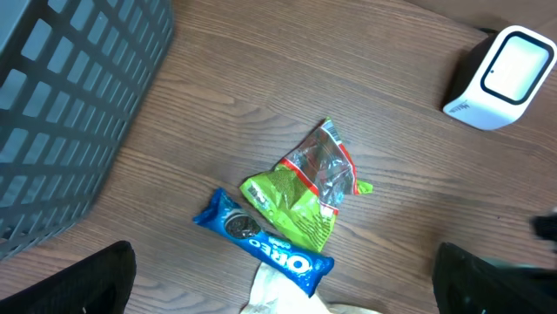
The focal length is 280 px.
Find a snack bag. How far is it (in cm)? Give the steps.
Location: (297, 192)
Endpoints: (273, 223), (352, 162)
Apparent span = √((352 - 273)² + (223 - 162)²) = 100 px
Physical span ≈ 13.8 cm
Distance = focal length · physical span / apparent span = 280 · 13.8 / 100 = 38.6 cm
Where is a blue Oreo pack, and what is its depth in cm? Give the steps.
Location: (305, 266)
Endpoints: (209, 205), (320, 277)
Apparent span = √((320 - 209)² + (277 - 205)²) = 132 px
Physical span ≈ 17.9 cm
Distance = focal length · physical span / apparent span = 280 · 17.9 / 132 = 38.0 cm
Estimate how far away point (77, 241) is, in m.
0.390
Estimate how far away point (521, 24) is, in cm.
43.7
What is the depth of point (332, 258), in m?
0.393
